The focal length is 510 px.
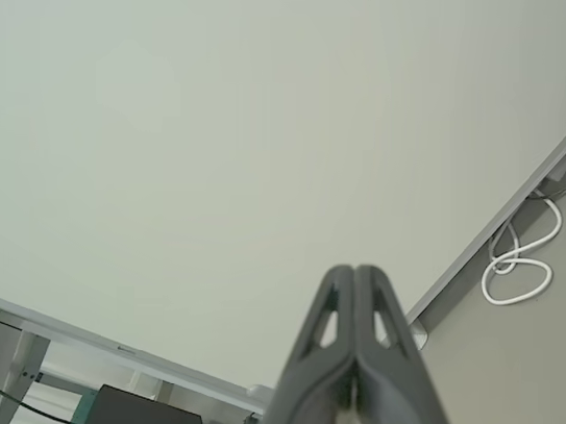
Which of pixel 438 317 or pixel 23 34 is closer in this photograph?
pixel 23 34

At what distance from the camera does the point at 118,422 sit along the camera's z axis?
82.37 inches

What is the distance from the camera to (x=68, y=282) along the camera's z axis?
90.9 cm

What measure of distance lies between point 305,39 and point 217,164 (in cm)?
22.2

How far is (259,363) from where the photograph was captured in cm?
99.0

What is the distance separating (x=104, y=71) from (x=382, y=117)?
37.4cm

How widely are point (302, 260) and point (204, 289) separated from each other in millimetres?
180

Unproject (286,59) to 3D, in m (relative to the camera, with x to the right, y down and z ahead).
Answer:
(0.005, -0.199, 0.692)

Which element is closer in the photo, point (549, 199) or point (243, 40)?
point (243, 40)

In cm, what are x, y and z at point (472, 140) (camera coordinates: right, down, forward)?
(27.7, -10.7, 72.6)

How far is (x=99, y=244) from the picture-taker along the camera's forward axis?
2.834 ft

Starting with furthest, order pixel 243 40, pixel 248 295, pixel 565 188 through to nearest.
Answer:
pixel 248 295 → pixel 565 188 → pixel 243 40

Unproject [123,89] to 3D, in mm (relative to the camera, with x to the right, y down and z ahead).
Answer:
(-210, -163, 728)

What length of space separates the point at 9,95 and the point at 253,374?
2.048 ft

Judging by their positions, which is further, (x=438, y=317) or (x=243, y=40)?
(x=438, y=317)

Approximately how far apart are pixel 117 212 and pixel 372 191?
0.396 m

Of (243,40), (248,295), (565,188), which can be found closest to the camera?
(243,40)

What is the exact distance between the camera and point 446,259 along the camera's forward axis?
83.8 cm

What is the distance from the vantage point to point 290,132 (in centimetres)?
74.2

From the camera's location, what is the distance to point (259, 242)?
0.843m

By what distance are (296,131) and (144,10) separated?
0.240 m

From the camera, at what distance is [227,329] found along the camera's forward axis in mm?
945

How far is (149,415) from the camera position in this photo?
7.271 feet
